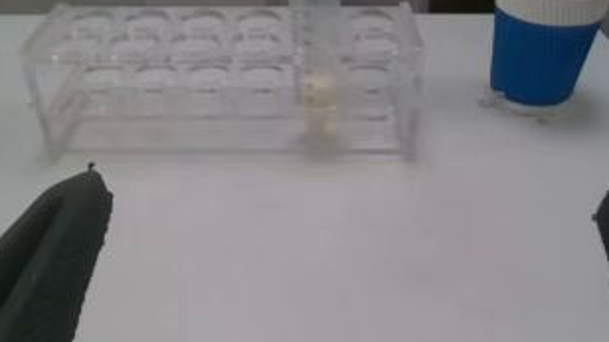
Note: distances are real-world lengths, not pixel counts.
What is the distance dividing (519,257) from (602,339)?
0.06 meters

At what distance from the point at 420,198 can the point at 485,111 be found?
0.398 ft

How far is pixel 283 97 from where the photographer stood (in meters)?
0.41

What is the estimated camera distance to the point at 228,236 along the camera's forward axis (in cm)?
35.2

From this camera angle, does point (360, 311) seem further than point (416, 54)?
No

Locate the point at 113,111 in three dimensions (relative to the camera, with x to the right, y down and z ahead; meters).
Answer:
(-0.127, -0.039, 0.431)

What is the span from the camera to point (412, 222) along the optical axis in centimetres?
36.2

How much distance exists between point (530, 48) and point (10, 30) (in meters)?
0.44

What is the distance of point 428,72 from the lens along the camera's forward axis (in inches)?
20.48

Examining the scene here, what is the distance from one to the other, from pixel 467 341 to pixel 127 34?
288mm

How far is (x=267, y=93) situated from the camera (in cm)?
40.5

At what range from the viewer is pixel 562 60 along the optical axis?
17.21 inches

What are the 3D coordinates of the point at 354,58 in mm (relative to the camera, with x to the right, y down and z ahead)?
(30, -67, 396)

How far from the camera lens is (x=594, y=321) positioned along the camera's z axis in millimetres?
301

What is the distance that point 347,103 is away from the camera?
0.41 m

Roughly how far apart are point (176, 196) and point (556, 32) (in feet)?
0.86

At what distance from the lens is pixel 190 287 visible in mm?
320

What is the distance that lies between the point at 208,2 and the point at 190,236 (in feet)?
3.20

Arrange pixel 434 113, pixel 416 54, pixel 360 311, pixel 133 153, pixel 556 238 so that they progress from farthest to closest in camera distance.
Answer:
pixel 434 113 → pixel 133 153 → pixel 416 54 → pixel 556 238 → pixel 360 311

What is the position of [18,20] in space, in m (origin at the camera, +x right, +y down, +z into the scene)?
(-0.264, -0.138, 0.603)

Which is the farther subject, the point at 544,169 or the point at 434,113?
the point at 434,113

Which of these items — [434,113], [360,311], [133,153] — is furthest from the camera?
[434,113]

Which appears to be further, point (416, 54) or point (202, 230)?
point (416, 54)
